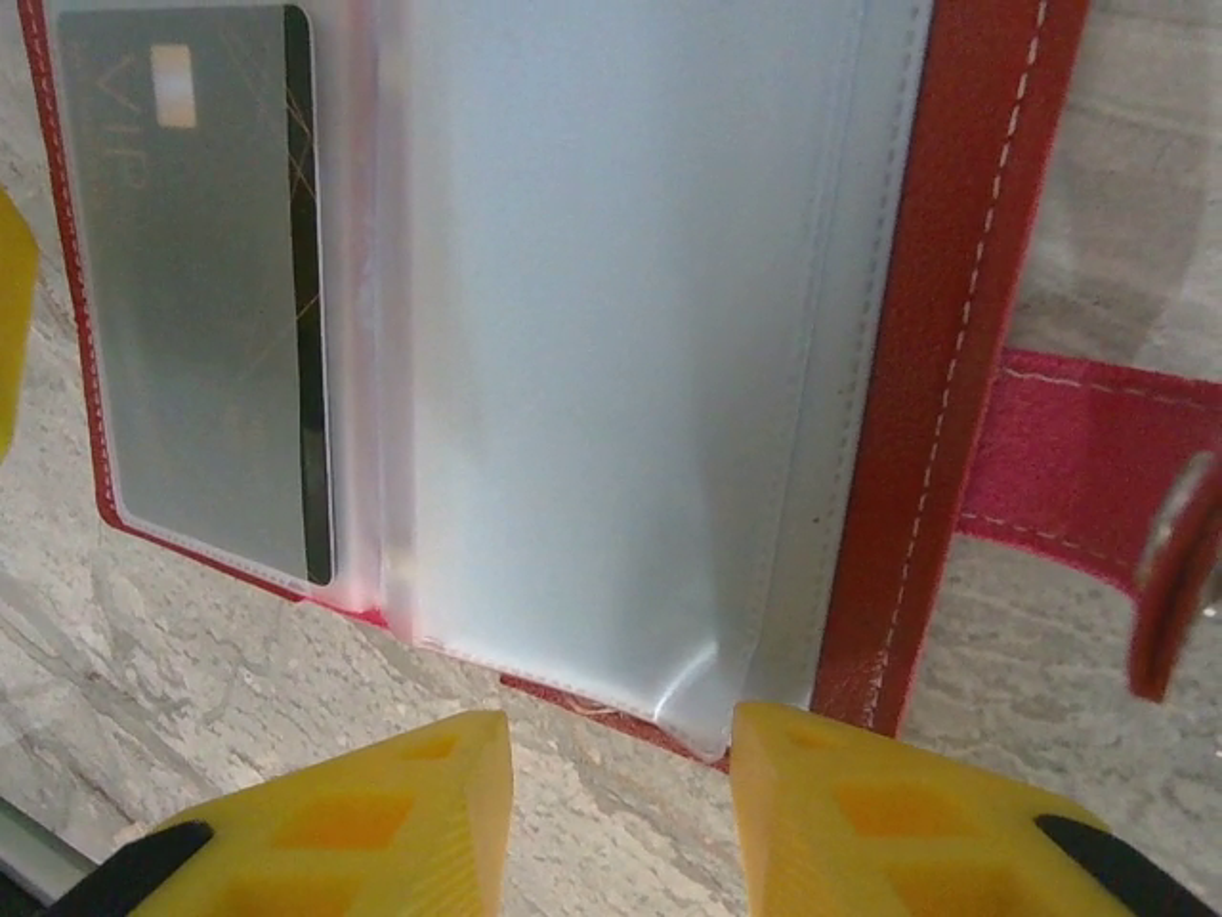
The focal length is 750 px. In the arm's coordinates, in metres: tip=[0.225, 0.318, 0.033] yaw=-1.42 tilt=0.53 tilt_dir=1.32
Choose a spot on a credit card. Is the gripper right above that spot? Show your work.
Credit card: pixel (188, 104)
Spot straight below the gripper: (669, 687)
Offset right in the image ≈ -0.071 m
Offset up in the image ≈ 0.083 m
Image right, in the arm's axes = (cos(yaw), sin(yaw)) = (cos(-1.42), sin(-1.42)) = (0.150, -0.989)
Image up, in the arm's axes = (-sin(yaw), cos(yaw)) = (0.989, 0.150)
Move = offset right × image right + offset up × image up = -0.071 × (0.150, -0.989) + 0.083 × (0.989, 0.150) = (0.071, 0.083) m
Goal = tip + move = (0.225, 0.318) + (0.071, 0.083) = (0.296, 0.401) m
Distance to move = √(0.071² + 0.083²) = 0.109 m
Lined up (within 0.02 m)? 0.109 ≥ 0.02, so no
